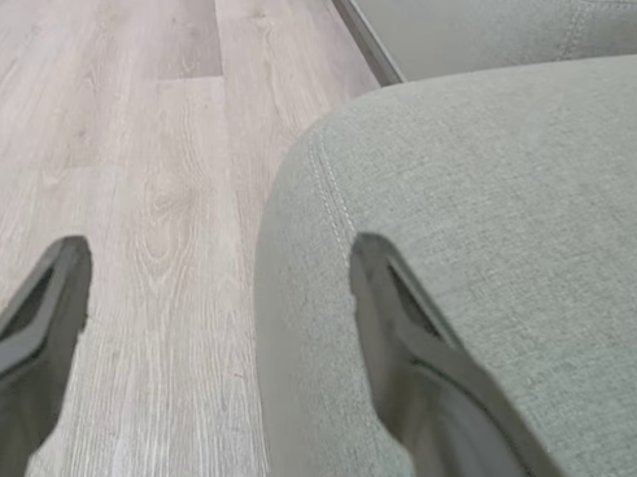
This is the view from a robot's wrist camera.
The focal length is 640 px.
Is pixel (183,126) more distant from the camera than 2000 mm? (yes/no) no
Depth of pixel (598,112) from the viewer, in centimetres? Estimated at 41.5 cm.
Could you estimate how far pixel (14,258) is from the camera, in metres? 0.838 m or so.
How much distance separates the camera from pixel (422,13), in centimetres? Roughly 87.6 cm from the viewpoint.
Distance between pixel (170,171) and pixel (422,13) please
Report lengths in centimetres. It comes to 44.1 cm.
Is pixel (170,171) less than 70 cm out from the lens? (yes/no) no
